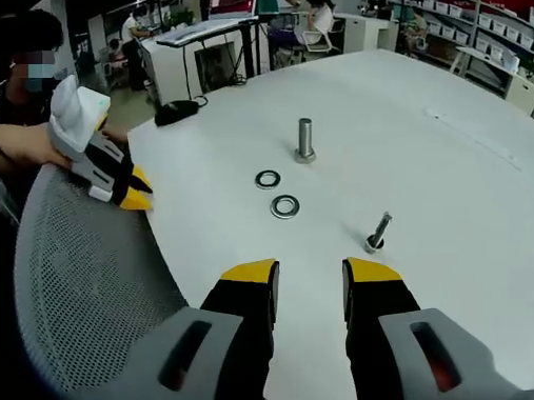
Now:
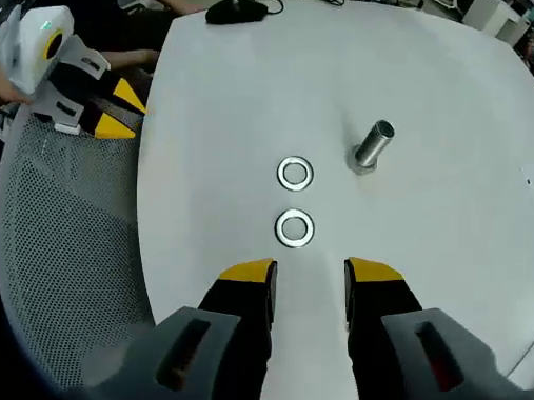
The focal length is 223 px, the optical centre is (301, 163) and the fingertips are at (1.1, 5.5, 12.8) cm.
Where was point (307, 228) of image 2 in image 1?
[293, 204]
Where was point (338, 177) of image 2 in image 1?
[296, 170]
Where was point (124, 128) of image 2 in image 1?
[145, 198]
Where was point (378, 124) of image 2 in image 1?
[300, 122]
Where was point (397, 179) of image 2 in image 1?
[334, 156]
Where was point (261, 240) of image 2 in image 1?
[263, 225]
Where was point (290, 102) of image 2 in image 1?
[242, 147]
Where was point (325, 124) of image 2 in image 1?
[272, 149]
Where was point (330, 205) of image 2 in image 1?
[301, 188]
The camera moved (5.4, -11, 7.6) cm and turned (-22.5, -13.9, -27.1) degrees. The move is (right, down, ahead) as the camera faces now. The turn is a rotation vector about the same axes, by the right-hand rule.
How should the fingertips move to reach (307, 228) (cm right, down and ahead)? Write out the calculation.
Match in image 1: (293, 204)
Lens distortion: small
Corrected for the turn = (293, 204) rotated by (22.5, 13.9, 27.1) degrees = (349, 123)
Parallax in y = 123 − 228 = -105 px
Pixels from centre = 123 − 163 = -40 px
Depth = (focal length × move down − pixels from centre × move ahead) / parallax = (223 × (-11) − (-40) × 7.6) / (-105) = (-2453 − (-304)) / (-105) = -2149 / (-105) = 20.5 cm
Right of the camera ≈ 0.6 cm
Down from the camera ≈ 6.2 cm
Offset = (right, down, depth) − fingertips = (0.6, 6.2, 20.5) − (1.1, 5.5, 12.8) = (-0.5, 0.7, 7.7) cm
Would closing now pinch that exact spot? no
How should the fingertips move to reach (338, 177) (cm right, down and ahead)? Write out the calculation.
Match in image 1: (296, 170)
Lens distortion: small
Corrected for the turn = (296, 170) rotated by (22.5, 13.9, 27.1) degrees = (370, 91)
Parallax in y = 91 − 177 = -86 px
Pixels from centre = 91 − 163 = -72 px
Depth = (focal length × move down − pixels from centre × move ahead) / parallax = (223 × (-11) − (-72) × 7.6) / (-86) = (-2453 − (-547.2)) / (-86) = -1905.8 / (-86) = 22.2 cm
Right of the camera = (x − centre x) × depth / focal length = (338 − 301) × 22.2 / 223 = 3.7 cm
Down from the camera = (y − centre y) × depth / focal length = (177 − 163) × 22.2 / 223 = 1.4 cm
Offset = (right, down, depth) − fingertips = (3.7, 1.4, 22.2) − (1.1, 5.5, 12.8) = (2.6, -4.1, 9.4) cm
Would closing now pinch that exact spot? no
